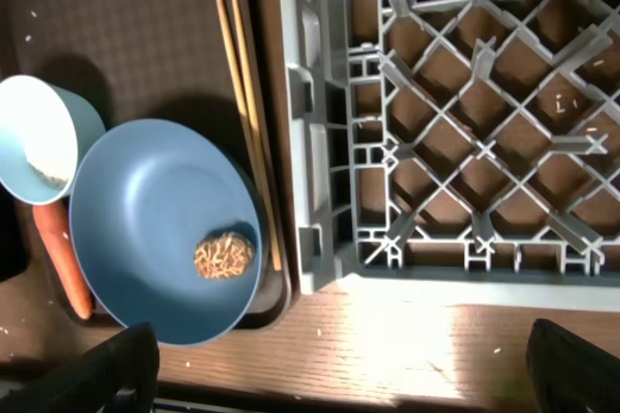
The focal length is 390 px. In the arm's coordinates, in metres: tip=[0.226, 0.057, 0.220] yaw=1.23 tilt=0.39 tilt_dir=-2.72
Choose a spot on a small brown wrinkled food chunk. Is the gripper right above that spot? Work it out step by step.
Small brown wrinkled food chunk: at (225, 254)
Spot straight below the gripper: (424, 216)
Gap right in the image ≈ -0.170 m
Gap up in the image ≈ -0.040 m
Image right, in the arm's axes = (cos(yaw), sin(yaw)) = (cos(1.23), sin(1.23)) = (0.334, 0.942)
Image up, in the arm's axes = (-sin(yaw), cos(yaw)) = (-0.942, 0.334)
Move = gap right · image right + gap up · image up = -0.170 · (0.334, 0.942) + (-0.040) · (-0.942, 0.334) = (-0.019, -0.174) m
New position = tip + move = (0.226, 0.057) + (-0.019, -0.174) = (0.207, -0.117) m
Distance to move = √((-0.019)² + (-0.174)²) = 0.175 m
Lined up (within 0.02 m)? 0.175 ≥ 0.02, so no
